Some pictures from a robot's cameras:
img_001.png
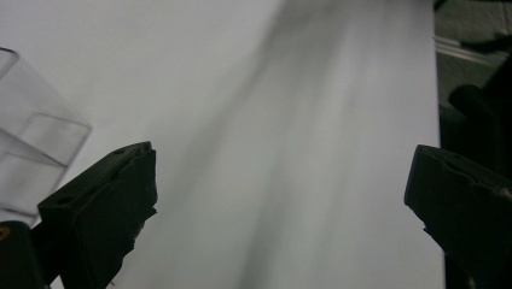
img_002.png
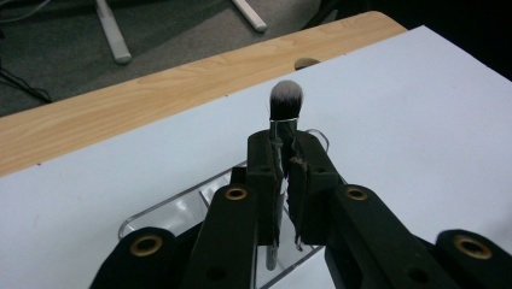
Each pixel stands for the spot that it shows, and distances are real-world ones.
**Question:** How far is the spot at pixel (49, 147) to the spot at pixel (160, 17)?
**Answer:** ~54.4 in

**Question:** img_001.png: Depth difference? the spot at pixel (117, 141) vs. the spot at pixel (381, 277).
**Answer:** ~1.6 in

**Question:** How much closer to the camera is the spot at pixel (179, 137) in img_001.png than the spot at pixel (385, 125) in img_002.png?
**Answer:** 3.5 in

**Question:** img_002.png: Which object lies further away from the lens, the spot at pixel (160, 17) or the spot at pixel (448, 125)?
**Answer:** The spot at pixel (160, 17)

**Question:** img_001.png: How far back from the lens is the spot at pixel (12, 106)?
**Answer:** ~6.4 in

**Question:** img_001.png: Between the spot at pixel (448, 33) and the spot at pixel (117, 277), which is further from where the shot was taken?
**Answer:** The spot at pixel (448, 33)

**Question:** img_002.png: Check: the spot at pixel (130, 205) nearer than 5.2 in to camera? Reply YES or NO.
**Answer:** NO

